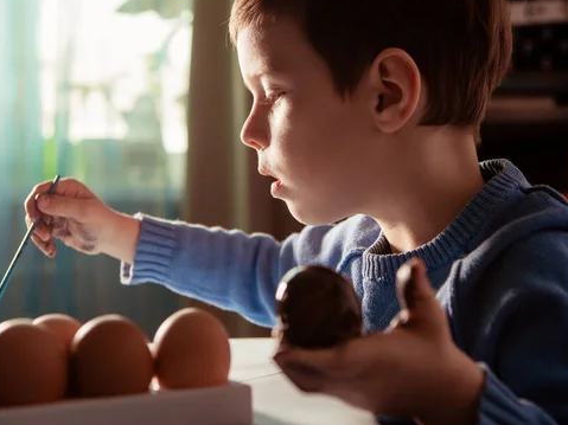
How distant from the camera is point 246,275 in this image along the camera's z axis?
120 centimetres

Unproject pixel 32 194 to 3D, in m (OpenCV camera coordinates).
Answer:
(-0.32, -0.02, 1.06)

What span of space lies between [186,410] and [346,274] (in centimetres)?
49

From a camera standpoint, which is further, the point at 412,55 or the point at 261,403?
the point at 412,55

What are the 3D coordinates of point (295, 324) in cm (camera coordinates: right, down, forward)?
(1, 7, 52)

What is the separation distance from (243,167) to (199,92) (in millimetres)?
203

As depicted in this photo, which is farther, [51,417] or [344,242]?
[344,242]

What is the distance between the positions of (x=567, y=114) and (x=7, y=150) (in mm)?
1276

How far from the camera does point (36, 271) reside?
192cm

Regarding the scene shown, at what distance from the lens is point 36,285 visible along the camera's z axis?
1923mm

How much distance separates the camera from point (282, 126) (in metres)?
0.89

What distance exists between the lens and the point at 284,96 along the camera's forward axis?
885 millimetres

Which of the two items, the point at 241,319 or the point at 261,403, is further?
the point at 241,319

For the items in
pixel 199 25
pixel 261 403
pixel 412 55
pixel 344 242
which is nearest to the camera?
pixel 261 403

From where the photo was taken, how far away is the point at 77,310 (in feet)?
6.37

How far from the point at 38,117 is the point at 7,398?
4.86ft

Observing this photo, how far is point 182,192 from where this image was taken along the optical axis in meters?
1.99

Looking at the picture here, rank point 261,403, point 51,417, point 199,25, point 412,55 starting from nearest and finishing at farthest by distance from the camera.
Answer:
point 51,417, point 261,403, point 412,55, point 199,25

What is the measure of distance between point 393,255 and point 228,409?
15.6 inches

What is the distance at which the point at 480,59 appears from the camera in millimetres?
896

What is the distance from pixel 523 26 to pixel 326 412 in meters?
1.53

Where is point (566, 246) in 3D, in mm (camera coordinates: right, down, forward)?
(244, 30, 710)

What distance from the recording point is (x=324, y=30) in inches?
33.9
